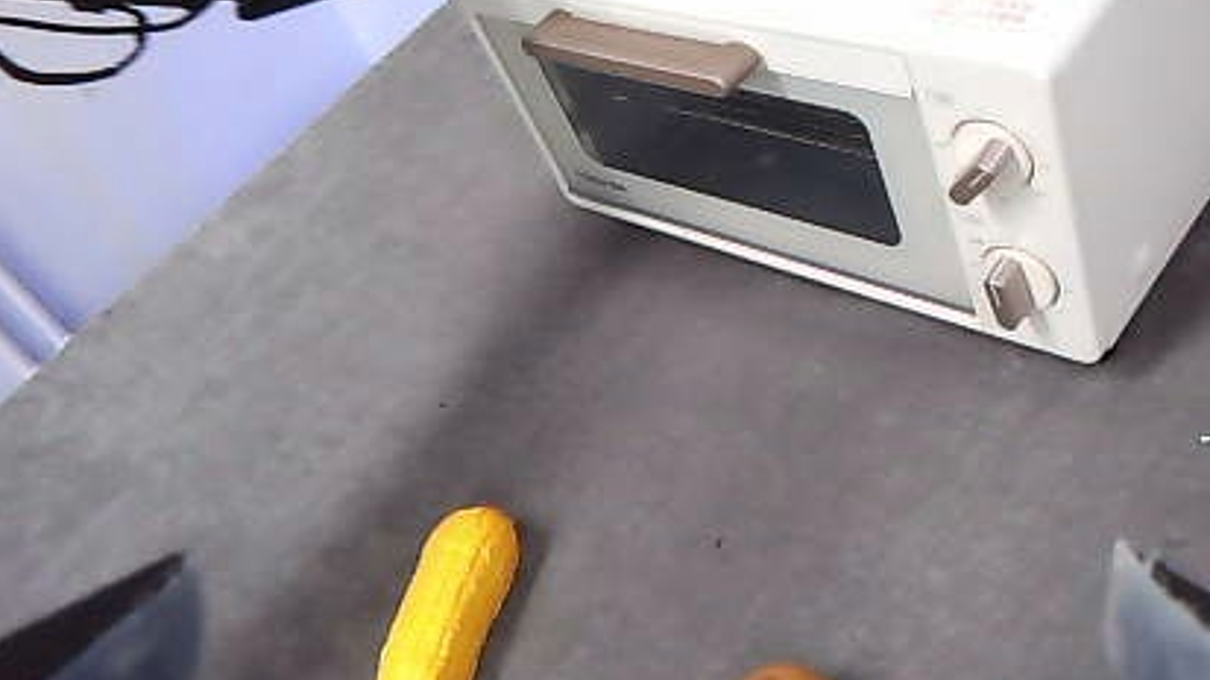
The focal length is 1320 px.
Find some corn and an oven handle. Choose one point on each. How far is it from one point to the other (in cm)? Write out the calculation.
Corn: at (452, 599), depth ~ 63.7 cm
Oven handle: at (672, 60), depth ~ 61.0 cm
Difference in the image plane ~ 27.6 cm
Depth difference = 63.7 - 61.0 = 2.7 cm
Straight-line distance = sqrt(difference in the image plane**2 + depth difference**2) = sqrt(27.6**2 + 2.7**2) = 27.7 cm
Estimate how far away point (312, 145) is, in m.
1.02
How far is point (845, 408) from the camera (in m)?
0.68
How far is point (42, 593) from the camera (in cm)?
79.1
